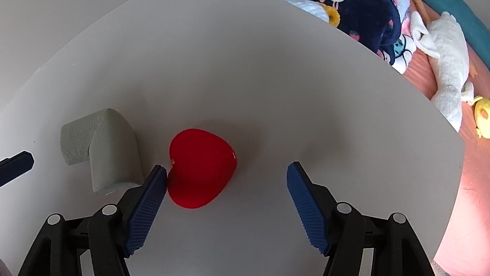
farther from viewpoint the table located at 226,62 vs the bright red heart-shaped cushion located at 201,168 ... table
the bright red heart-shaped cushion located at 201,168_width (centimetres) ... 4
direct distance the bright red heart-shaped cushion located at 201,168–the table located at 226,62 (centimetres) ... 10
